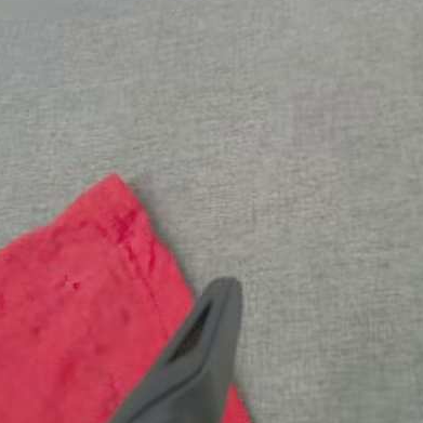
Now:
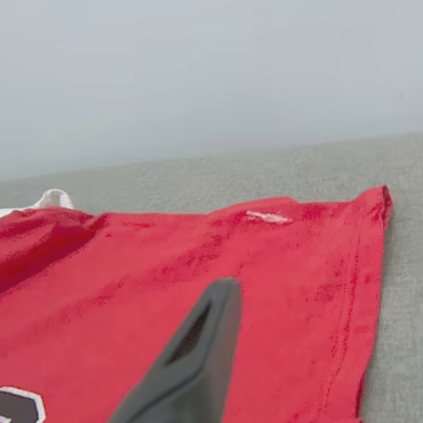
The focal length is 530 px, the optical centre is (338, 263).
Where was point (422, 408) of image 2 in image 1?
[263, 295]
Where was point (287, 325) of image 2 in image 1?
[108, 203]
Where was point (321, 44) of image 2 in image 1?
out of view
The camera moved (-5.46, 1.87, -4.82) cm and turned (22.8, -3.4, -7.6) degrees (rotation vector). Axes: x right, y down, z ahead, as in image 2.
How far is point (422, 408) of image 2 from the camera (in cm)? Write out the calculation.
Match in image 1: (263, 295)
Lens distortion: small
Corrected for the turn = (263, 295) rotated by (-22.8, 3.4, 7.6) degrees = (270, 513)
Shift in x = 270 - 422 = -152 px
Pixels from centre = 270 - 338 = -68 px
Depth = (focal length · move right - pixels from centre · move ahead) / shift = (530 · (-5.46) - (-68) · (-4.82)) / (-152) = (-2893.8 - 327.76) / (-152) = -3221.56 / (-152) = 21.2 cm
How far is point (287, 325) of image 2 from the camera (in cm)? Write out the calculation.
Match in image 1: (108, 203)
Lens distortion: small
Corrected for the turn = (108, 203) rotated by (-22.8, 3.4, 7.6) degrees = (136, 388)
Shift in x = 136 - 287 = -151 px
Pixels from centre = 136 - 338 = -202 px
Depth = (focal length · move right - pixels from centre · move ahead) / shift = (530 · (-5.46) - (-202) · (-4.82)) / (-151) = (-2893.8 - 973.64) / (-151) = -3867.44 / (-151) = 25.6 cm
